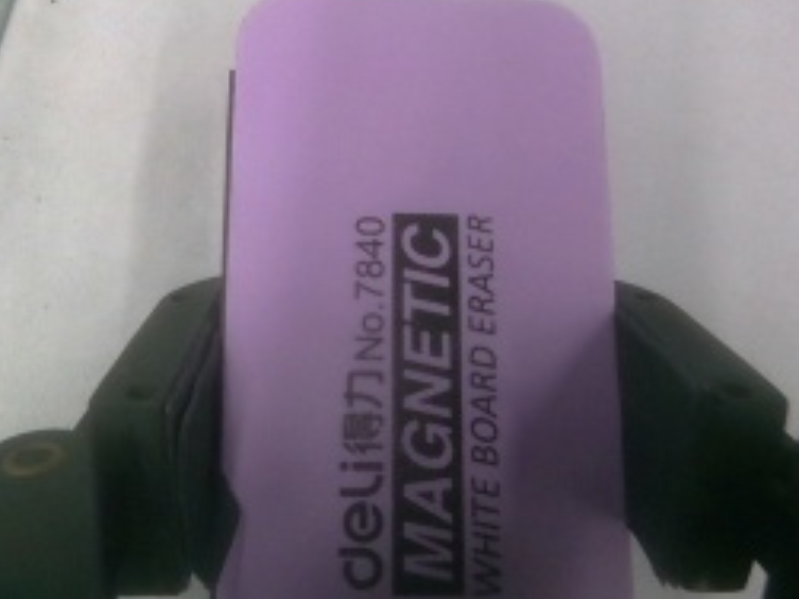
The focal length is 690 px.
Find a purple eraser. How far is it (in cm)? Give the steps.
Pixel: (431, 549)
Opposite edges: (227, 331), (609, 331)
Apparent size = 609 - 227 = 382 px
Actual size: about 4.3 cm
Depth = focal length * actual size / apparent size = 690 * 4.3 / 382 = 7.8 cm
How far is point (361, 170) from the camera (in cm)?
7.8
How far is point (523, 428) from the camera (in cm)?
7.5
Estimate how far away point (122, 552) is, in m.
0.07
